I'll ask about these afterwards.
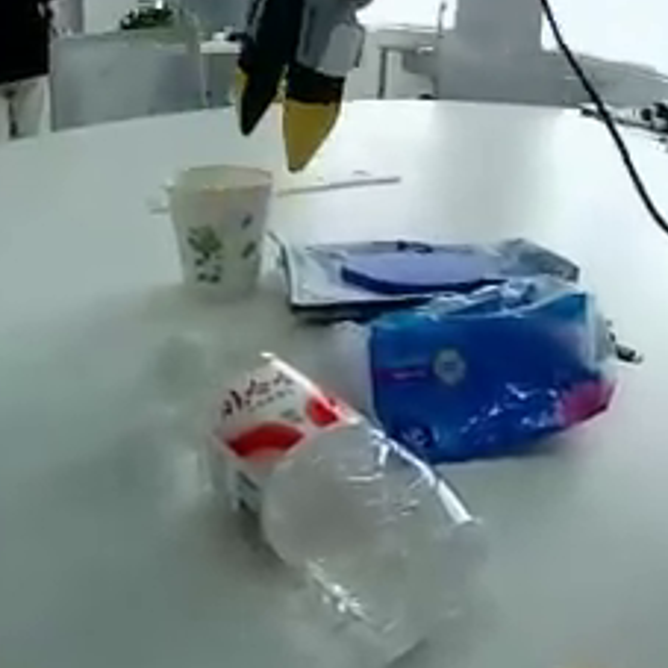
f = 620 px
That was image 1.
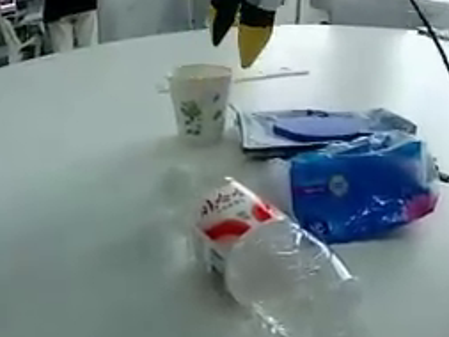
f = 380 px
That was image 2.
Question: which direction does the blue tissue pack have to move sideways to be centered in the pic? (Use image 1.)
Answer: Left.

